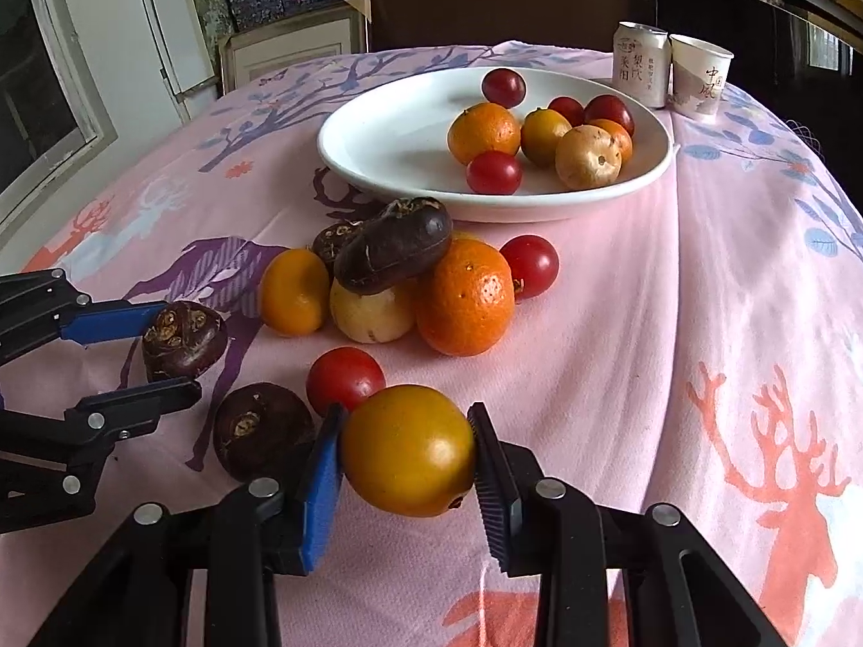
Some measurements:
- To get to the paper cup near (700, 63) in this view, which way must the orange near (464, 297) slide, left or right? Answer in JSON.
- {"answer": "right"}
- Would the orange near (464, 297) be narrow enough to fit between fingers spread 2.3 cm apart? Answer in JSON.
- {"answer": false}
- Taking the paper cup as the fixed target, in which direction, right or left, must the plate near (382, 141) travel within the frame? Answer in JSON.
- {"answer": "right"}
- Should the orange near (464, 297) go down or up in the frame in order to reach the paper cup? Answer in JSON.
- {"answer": "up"}
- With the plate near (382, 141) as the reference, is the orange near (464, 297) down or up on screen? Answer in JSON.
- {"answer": "down"}
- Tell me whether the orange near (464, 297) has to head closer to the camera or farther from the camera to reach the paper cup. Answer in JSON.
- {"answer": "farther"}
